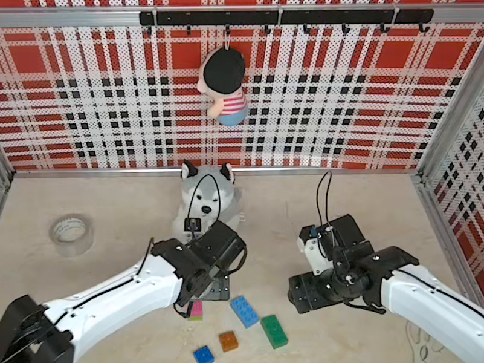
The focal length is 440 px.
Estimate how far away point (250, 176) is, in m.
1.307
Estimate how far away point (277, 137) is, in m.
1.224
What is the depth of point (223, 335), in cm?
92.4
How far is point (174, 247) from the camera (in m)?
0.634
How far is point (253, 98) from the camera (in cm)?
112.0
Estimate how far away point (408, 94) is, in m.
1.097
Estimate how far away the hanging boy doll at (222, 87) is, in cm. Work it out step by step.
Opposite edges: (222, 48), (222, 126)
Actual size: about 16.9 cm
Size in pixels = 126 - 48 = 78 px
Distance = focal length * actual size / size in pixels = 440 * 16.9 / 78 = 95.3 cm
